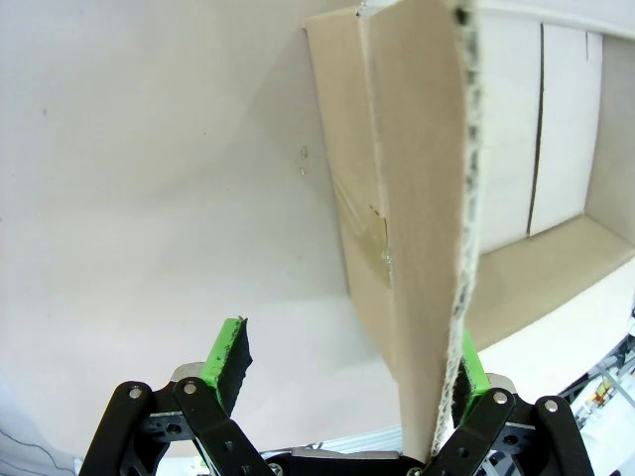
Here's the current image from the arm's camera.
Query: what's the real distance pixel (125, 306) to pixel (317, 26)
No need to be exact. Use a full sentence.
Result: The estimated distance from pixel (317, 26) to pixel (125, 306) is 26 cm.
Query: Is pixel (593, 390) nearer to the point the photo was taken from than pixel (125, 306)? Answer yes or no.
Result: No
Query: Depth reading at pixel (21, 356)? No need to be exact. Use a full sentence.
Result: The camera is separated from pixel (21, 356) by 26 cm.
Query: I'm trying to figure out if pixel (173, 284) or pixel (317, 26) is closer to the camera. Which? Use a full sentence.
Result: In the comparison between pixel (173, 284) and pixel (317, 26), the closer to the camera is pixel (317, 26).
